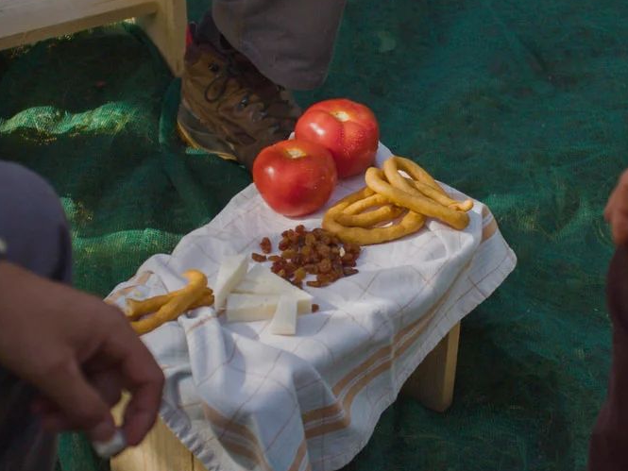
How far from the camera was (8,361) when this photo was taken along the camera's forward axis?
144 centimetres

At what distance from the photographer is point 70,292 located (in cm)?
151

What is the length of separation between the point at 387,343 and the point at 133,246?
0.77 m

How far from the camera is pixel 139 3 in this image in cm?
321

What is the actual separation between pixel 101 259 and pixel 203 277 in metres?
0.63

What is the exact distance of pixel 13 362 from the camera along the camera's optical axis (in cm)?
144

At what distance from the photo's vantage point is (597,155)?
10.0 ft

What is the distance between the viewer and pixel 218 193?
9.73 ft

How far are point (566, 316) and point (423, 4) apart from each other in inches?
48.2

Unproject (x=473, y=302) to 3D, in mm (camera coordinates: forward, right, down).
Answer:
(2376, 295, 124)

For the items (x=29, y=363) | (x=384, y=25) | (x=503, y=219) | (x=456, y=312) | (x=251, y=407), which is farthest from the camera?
(x=384, y=25)

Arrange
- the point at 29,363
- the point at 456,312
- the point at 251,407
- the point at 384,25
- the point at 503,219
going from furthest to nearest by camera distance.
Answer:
the point at 384,25 > the point at 503,219 > the point at 456,312 > the point at 251,407 > the point at 29,363

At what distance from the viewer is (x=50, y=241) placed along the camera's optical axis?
62.5 inches

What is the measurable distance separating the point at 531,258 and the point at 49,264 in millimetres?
1439

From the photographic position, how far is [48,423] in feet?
4.91

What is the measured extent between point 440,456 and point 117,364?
982mm

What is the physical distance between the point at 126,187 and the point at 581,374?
3.63 feet

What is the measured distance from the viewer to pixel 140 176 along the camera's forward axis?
9.72ft

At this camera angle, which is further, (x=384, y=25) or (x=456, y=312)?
(x=384, y=25)

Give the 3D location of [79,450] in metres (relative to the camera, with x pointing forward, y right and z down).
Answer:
(2.31, -0.42, 0.38)

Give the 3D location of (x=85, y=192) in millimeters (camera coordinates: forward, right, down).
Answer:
(2930, -516, -98)

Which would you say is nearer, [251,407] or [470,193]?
[251,407]

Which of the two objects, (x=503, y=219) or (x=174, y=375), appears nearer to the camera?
(x=174, y=375)
